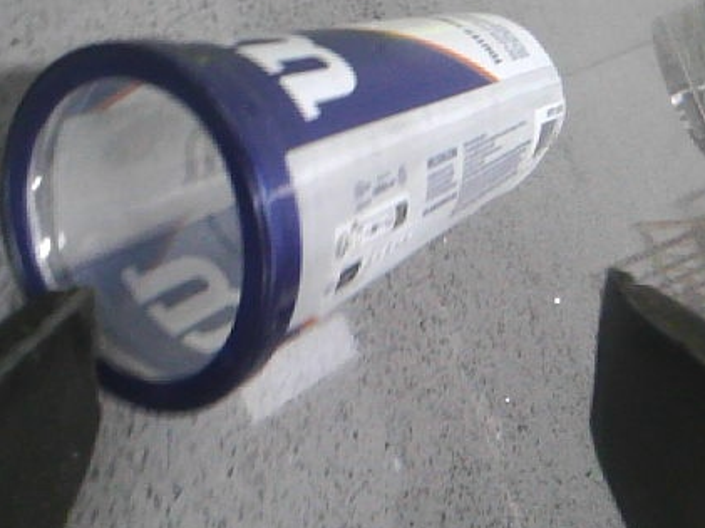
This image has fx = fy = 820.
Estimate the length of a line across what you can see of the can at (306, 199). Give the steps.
Real size ≈ 7.0 cm
Opposite edges: (195, 44), (367, 284)
Size in pixels = √((367 - 195)² + (284 - 44)²) = 295 px
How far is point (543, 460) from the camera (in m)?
0.36
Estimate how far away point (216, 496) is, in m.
0.22
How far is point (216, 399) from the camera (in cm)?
16.8
